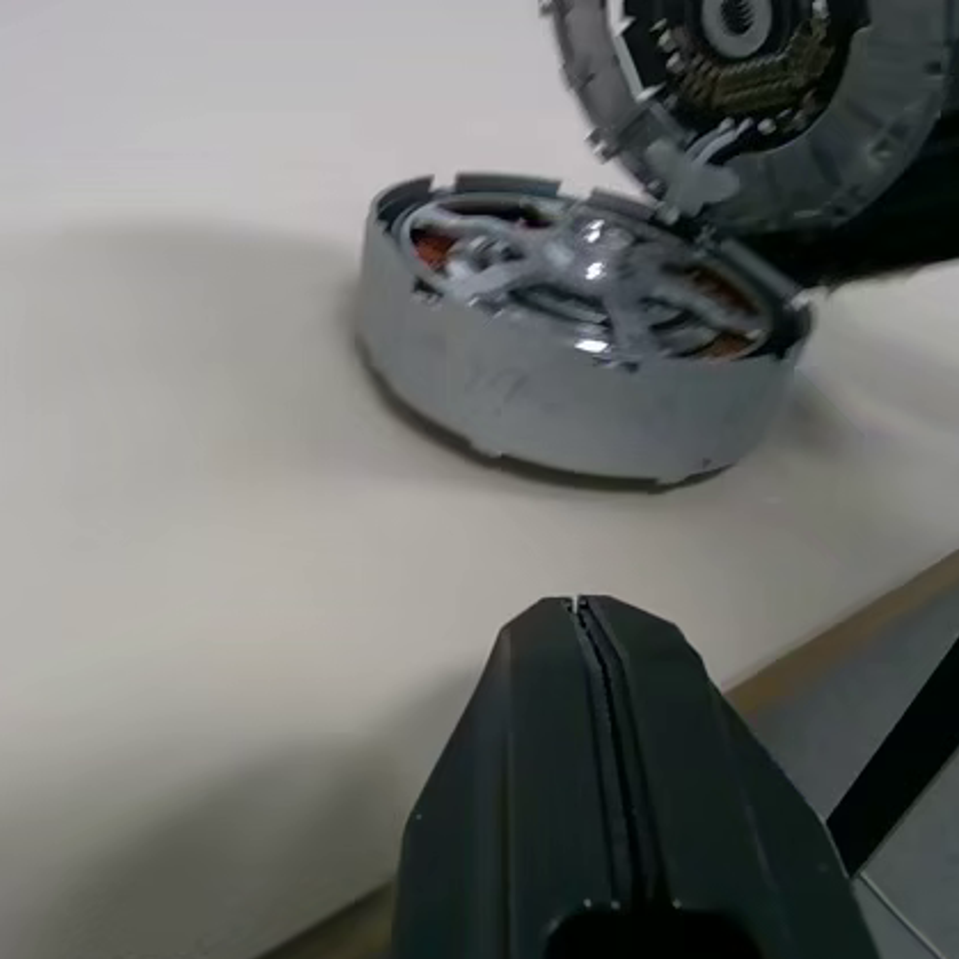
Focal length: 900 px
the spoked rotor located at (593,255)/the lid located at (754,90) farther from lens: the spoked rotor
the motor housing located at (548,399) distance to camera: 0.144 meters
the motor housing located at (548,399) width, estimated: 0.078 meters
